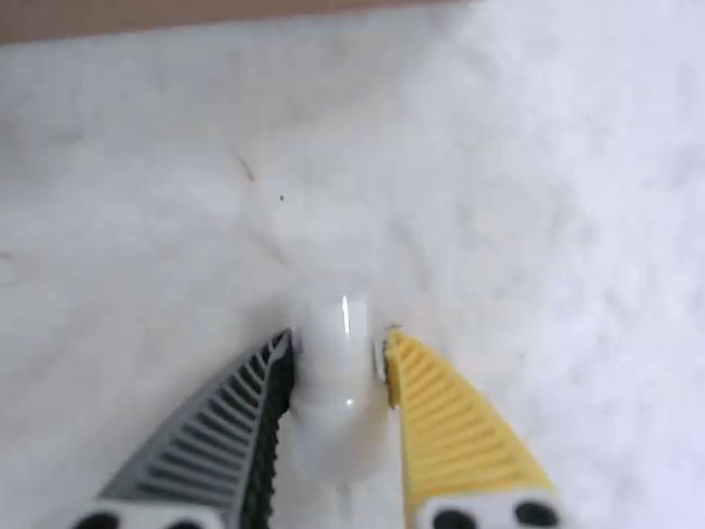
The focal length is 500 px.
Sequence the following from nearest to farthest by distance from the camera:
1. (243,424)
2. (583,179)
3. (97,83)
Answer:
(243,424), (97,83), (583,179)

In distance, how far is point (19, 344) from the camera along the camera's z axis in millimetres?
126

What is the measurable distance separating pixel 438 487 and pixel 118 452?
0.092 metres

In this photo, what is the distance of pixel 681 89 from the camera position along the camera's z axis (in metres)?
0.143

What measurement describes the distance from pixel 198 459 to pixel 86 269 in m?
0.062

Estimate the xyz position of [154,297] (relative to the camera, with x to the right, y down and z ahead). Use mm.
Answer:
(-51, 9, 130)

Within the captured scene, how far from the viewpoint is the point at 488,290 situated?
14.7 centimetres

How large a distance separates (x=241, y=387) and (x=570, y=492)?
11.6 cm

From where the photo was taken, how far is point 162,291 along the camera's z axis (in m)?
0.130

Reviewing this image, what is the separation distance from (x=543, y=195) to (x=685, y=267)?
55mm

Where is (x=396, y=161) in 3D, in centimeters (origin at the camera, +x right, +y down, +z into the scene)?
(1.2, -2.8, 13.4)

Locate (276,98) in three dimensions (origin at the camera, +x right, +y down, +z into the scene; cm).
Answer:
(-1.9, -4.1, 12.6)

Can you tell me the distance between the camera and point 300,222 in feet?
0.439

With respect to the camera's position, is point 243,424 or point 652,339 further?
point 652,339

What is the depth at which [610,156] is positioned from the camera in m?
0.143

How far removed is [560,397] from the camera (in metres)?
0.155

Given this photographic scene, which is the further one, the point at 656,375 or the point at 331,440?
the point at 656,375

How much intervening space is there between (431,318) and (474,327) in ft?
0.045

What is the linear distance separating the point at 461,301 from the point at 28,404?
0.118 meters

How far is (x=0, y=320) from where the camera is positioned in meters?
0.124

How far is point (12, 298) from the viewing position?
0.124 metres

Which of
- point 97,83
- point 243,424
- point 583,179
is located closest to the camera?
point 243,424

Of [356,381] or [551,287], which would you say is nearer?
[356,381]
